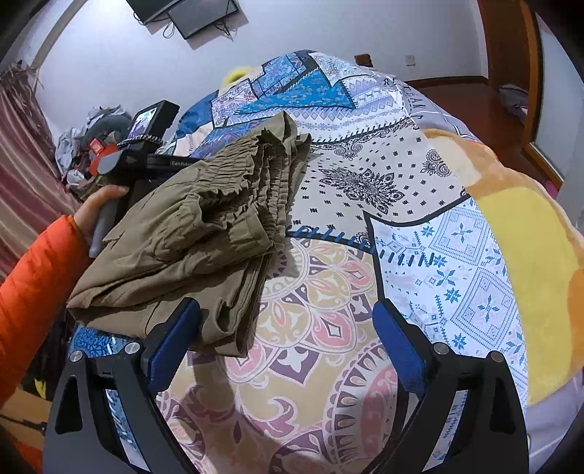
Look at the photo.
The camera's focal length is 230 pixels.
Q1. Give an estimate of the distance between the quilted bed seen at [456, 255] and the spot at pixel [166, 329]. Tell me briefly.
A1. Estimated: 0.212 m.

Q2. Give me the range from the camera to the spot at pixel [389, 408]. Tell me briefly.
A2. Estimated at 0.079 m.

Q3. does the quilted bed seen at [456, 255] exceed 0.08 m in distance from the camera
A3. yes

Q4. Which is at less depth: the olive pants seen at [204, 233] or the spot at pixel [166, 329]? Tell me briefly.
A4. Looks like the spot at pixel [166, 329].

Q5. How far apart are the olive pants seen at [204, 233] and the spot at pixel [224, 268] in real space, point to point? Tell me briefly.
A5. My estimate is 0.026 m.

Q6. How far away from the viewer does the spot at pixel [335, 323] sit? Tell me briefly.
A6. Maybe 0.113 m.

